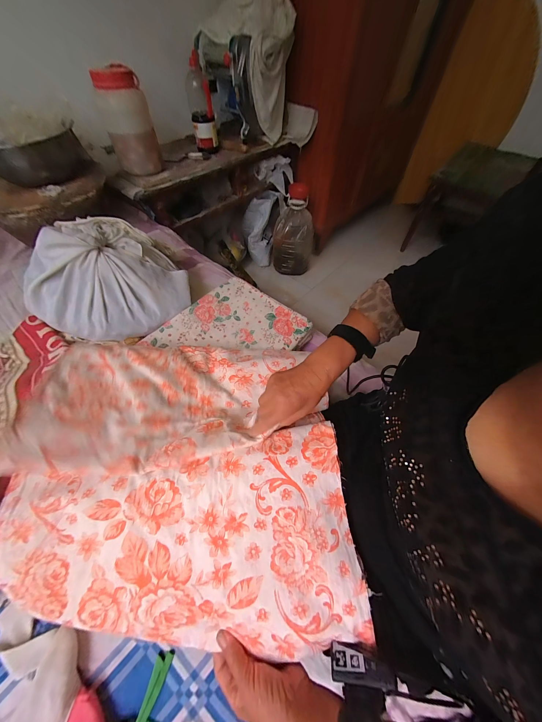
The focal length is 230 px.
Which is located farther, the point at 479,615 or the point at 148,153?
the point at 148,153

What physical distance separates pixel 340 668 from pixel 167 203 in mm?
1379

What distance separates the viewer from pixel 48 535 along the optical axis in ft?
1.054

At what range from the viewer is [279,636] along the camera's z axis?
278 mm

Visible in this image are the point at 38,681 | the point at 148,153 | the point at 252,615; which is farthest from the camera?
the point at 148,153

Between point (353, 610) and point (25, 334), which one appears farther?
point (25, 334)

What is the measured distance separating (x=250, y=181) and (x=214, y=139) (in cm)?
29.4

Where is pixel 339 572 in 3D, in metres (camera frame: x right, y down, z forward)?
(0.088, 0.271, 0.293)

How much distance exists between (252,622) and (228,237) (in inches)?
67.64

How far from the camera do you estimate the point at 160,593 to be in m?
0.300

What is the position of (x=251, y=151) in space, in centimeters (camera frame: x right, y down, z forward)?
(-10.1, -106.6, 116.7)

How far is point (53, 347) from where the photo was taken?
0.605 meters

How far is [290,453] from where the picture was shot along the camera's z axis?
0.341 metres

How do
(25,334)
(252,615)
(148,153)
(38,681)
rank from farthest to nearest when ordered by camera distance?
(148,153), (25,334), (38,681), (252,615)

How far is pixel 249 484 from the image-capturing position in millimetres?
325

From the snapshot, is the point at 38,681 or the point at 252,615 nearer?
the point at 252,615

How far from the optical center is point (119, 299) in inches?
21.20

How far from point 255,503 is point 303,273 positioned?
5.364ft

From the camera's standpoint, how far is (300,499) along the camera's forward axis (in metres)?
0.321

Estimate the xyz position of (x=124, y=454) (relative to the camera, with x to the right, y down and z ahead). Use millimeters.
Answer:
(-222, 142, 348)

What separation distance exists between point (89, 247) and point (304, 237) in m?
1.276

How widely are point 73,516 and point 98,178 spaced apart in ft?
3.337

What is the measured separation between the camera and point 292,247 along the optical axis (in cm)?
153.5
